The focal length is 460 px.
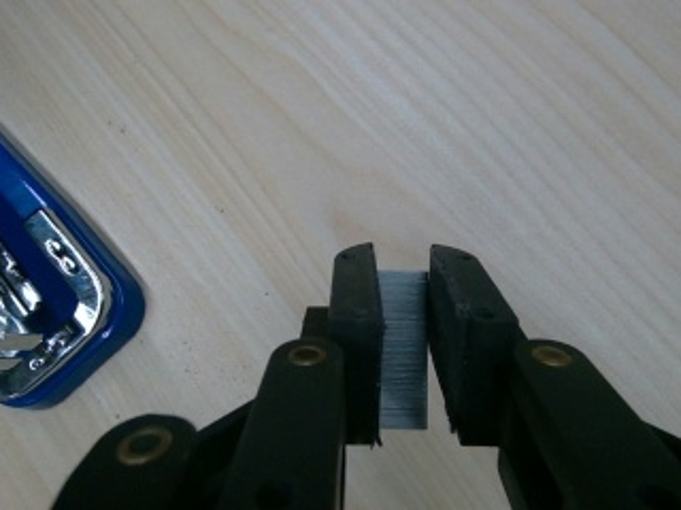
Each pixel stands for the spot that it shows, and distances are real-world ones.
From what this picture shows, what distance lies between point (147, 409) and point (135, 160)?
0.091m

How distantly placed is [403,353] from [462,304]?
2.3 cm

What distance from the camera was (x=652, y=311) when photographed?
0.487 ft

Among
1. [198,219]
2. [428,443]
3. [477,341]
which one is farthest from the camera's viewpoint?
[198,219]

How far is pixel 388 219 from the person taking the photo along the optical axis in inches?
6.42

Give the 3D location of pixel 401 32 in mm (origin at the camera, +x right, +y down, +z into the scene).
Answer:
(23, -85, 176)

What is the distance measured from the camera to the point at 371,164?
16.7cm

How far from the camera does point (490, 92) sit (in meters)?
0.168

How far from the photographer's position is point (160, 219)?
0.172 meters

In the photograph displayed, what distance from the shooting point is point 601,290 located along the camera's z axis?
0.151 metres

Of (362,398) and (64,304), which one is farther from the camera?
(64,304)

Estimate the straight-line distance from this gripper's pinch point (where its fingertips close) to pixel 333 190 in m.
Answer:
0.065

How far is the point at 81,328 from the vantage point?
0.494 ft

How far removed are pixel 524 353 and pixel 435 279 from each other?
0.026 meters

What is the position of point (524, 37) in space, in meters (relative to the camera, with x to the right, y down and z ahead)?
(0.070, -0.082, 0.171)

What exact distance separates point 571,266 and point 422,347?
87mm

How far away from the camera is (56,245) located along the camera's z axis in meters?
0.157

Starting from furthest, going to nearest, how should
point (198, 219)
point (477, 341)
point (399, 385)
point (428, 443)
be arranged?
point (198, 219) → point (428, 443) → point (399, 385) → point (477, 341)

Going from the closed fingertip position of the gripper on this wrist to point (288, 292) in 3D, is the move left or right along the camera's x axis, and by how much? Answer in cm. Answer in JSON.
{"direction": "left", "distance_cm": 3.2}

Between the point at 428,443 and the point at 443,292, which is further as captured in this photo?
the point at 428,443

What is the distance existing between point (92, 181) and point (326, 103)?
0.093 m

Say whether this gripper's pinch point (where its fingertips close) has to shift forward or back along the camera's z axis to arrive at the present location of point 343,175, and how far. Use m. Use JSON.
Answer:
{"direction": "forward", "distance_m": 0.056}

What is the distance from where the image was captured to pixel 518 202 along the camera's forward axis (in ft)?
0.523

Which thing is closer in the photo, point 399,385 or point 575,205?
point 399,385

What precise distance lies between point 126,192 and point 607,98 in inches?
7.09

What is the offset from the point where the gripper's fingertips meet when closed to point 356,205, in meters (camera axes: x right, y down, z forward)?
(-0.008, -0.024, 0.053)

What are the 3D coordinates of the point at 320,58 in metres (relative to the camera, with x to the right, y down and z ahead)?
(-0.008, -0.076, 0.177)
